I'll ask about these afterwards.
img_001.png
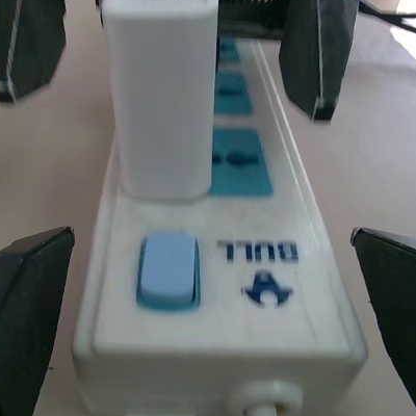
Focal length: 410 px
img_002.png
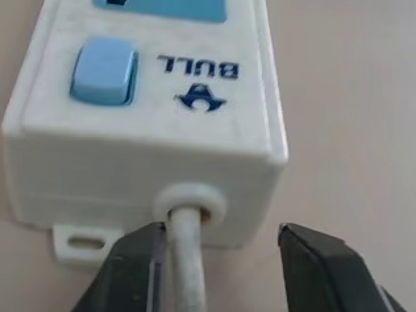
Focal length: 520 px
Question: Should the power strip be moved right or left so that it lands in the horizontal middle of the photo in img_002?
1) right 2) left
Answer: 1

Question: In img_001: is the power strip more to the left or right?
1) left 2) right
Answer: 2

